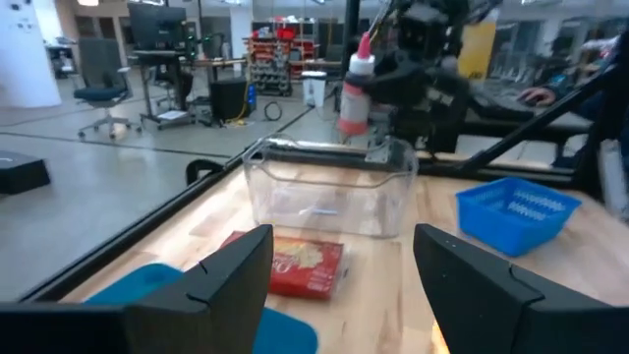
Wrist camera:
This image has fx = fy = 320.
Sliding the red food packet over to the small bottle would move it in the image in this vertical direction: up.
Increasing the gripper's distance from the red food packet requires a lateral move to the right.
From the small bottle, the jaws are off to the left as seen in the photo.
